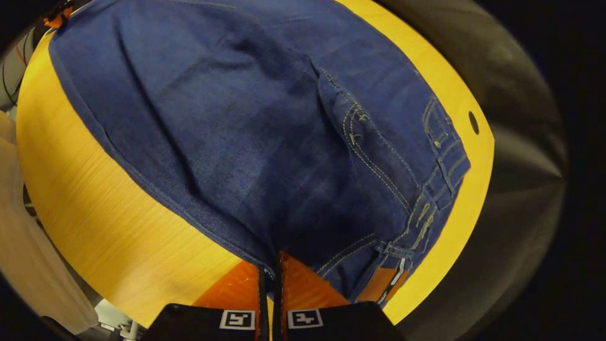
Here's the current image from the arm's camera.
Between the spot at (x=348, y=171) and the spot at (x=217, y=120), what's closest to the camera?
spot at (x=217, y=120)
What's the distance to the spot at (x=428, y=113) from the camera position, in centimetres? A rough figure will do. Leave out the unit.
20
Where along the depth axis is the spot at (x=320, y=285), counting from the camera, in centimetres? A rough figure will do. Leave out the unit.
9
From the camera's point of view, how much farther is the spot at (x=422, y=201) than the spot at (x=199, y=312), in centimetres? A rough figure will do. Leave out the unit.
10
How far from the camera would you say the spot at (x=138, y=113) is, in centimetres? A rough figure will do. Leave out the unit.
10
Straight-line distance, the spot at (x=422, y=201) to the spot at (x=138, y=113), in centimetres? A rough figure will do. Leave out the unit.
24
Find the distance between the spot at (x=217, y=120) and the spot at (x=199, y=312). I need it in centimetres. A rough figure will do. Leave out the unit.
13
